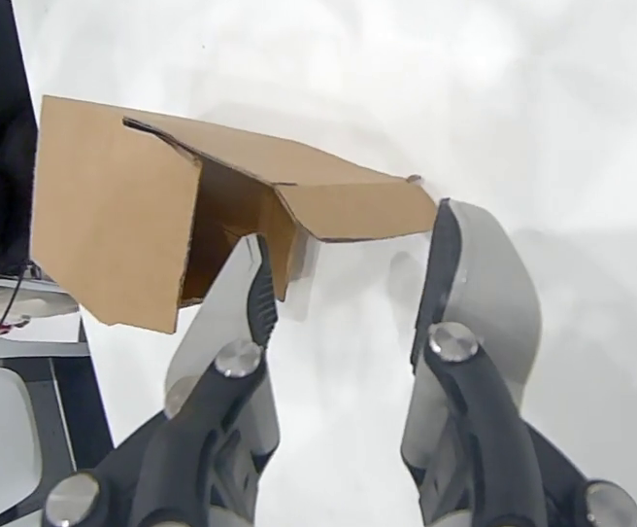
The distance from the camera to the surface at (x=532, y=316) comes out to 9 cm.
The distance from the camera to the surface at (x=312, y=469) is 23 cm.
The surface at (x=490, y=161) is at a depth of 15 cm.
